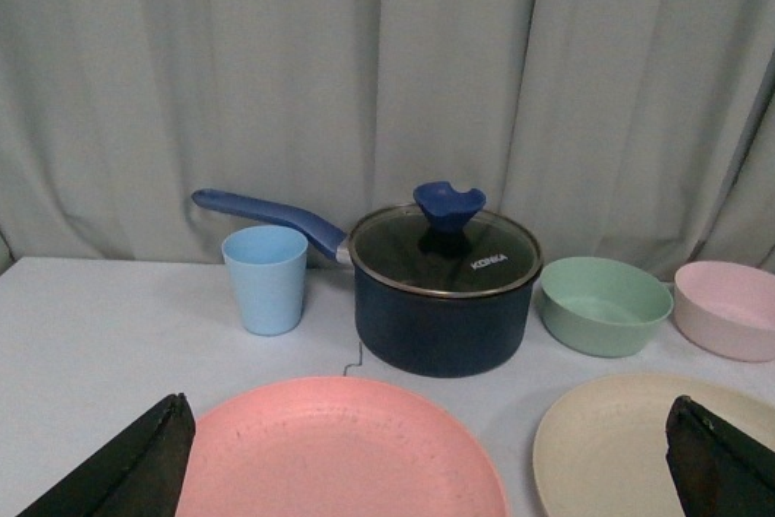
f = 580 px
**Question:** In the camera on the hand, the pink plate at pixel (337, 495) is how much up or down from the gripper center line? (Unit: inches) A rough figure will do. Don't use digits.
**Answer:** Ten inches down

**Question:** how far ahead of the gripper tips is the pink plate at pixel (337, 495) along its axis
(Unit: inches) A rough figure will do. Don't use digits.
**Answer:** Seven inches

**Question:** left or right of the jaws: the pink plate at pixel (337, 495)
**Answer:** Left

